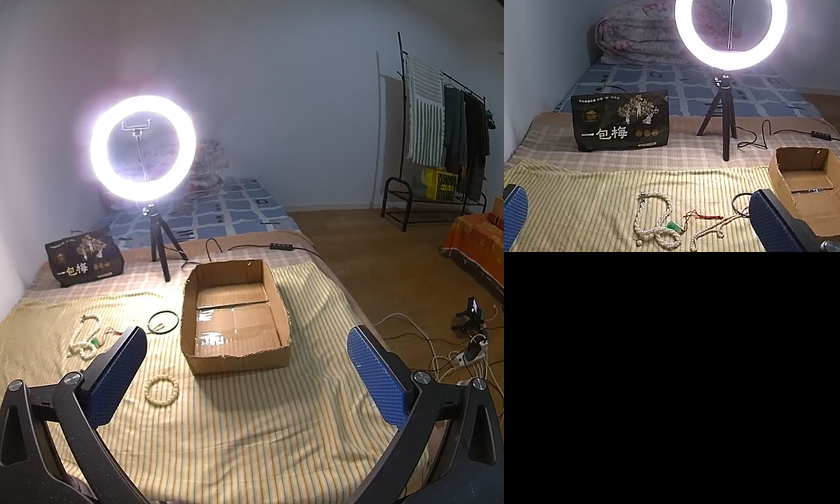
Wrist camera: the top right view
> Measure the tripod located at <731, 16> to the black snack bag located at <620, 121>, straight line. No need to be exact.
0.36 m.
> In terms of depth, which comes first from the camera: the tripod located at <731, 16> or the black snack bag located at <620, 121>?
The tripod.
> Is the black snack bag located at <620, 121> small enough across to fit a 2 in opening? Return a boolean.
False
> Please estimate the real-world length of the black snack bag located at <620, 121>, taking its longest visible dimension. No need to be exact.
0.24 m.
